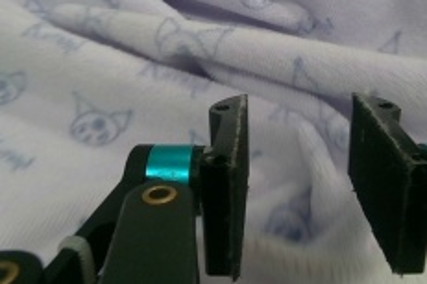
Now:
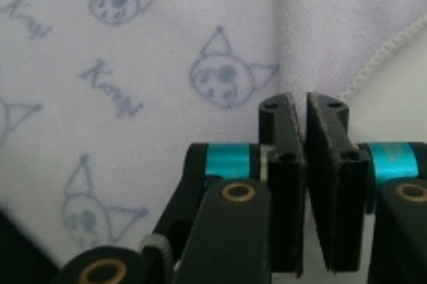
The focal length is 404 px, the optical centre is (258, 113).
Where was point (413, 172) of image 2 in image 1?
on the gripper
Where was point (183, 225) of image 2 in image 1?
on the gripper
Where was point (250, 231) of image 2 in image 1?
on the gripper
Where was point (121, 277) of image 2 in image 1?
on the gripper
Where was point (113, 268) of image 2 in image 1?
on the gripper
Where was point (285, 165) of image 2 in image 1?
on the gripper
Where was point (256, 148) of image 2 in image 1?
on the gripper
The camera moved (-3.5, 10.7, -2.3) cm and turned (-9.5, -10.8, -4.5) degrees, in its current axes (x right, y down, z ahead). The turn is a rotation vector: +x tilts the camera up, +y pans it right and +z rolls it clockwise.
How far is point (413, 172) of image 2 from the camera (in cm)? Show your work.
Match in image 1: it moves with the camera, so can't triangulate
Depth by eye ~ 8.0 cm
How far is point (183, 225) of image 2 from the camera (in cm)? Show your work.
Match in image 1: it moves with the camera, so can't triangulate
Depth by eye ~ 7.3 cm
